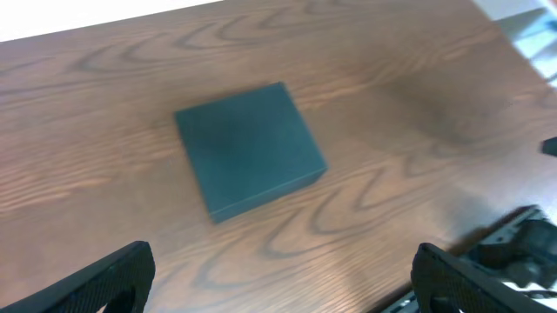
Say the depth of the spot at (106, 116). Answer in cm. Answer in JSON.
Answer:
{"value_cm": 51.9}
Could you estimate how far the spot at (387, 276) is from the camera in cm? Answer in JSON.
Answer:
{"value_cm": 49.7}
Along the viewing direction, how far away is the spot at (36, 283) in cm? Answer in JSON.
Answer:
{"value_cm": 40.5}
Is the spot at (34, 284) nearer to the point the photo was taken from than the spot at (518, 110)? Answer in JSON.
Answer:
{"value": true}
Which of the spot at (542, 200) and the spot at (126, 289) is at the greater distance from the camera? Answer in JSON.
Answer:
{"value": "spot at (542, 200)"}
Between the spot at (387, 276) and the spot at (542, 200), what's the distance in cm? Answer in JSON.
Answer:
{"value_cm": 42.5}
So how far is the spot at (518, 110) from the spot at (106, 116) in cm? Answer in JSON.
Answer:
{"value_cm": 95.1}
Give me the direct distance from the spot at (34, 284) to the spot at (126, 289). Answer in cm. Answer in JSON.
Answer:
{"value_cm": 47.2}
